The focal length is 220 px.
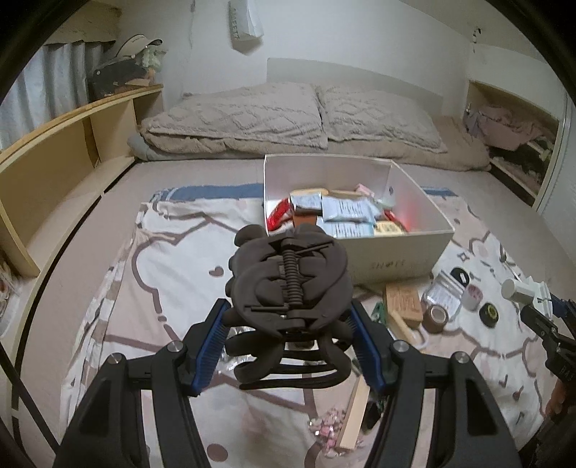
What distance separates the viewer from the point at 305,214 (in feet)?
1.163

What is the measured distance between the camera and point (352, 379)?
201mm

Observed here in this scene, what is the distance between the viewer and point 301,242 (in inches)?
4.20

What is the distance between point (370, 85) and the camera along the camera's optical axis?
0.745 metres

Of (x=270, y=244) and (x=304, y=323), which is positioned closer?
(x=304, y=323)

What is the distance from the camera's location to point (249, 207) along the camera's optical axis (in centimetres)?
43.2

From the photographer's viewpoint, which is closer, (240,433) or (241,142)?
(240,433)

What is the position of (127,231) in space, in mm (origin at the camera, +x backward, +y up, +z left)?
(-377, 29, 325)

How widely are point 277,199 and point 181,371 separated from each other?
0.418 metres

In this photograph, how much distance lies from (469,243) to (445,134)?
0.619 m

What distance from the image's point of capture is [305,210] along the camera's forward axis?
352 millimetres

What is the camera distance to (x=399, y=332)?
0.220m

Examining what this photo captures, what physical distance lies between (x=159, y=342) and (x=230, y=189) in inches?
14.69

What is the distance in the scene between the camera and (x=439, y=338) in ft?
0.732

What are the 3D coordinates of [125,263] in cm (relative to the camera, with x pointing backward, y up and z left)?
(-29.9, -3.0, 26.3)

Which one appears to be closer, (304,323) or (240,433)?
(304,323)

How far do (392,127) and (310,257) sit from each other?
2.554 feet
